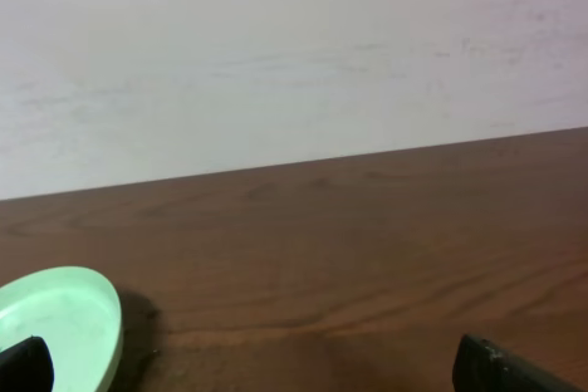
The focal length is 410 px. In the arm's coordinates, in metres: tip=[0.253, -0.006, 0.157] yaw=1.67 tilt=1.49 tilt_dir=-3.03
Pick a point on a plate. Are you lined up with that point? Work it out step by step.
Plate: pixel (57, 305)
Going straight down, the gripper lands: below the picture
Offset right in the picture ≈ -0.182 m
Offset up in the picture ≈ 0.198 m
Picture right, in the arm's axes = (cos(yaw), sin(yaw)) = (cos(1.67), sin(1.67)) = (-0.099, 0.995)
Picture up, in the arm's axes = (-sin(yaw), cos(yaw)) = (-0.995, -0.099)
Move = offset right × picture right + offset up × picture up = -0.182 × (-0.099, 0.995) + 0.198 × (-0.995, -0.099) = (-0.179, -0.201) m
New position = tip + move = (0.253, -0.006) + (-0.179, -0.201) = (0.074, -0.207) m
Length of the move = √((-0.179)² + (-0.201)²) = 0.269 m
Lined up (within 0.02 m)? 0.269 ≥ 0.02, so no
